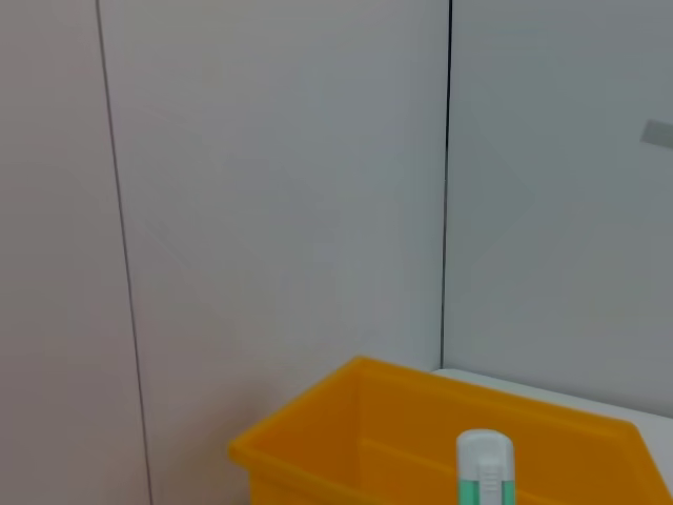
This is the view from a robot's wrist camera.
<question>From the surface at (92, 362), how far is the trash can at (421, 443), in inches?</question>
<answer>8.5</answer>
<question>Please tell me the depth of the surface at (424, 109) as seen from the camera. Answer in inches.</question>
<answer>24.2</answer>
<question>Which one's nearer, the trash can at (421, 443) or the surface at (114, 95)?</question>
<answer>surface at (114, 95)</answer>
<question>Can you tell if the surface at (349, 140) is more than 10 inches away from the camera?</question>
<answer>Yes.</answer>
<question>Depth reading at the surface at (51, 153), in inches?</question>
<answer>12.7</answer>
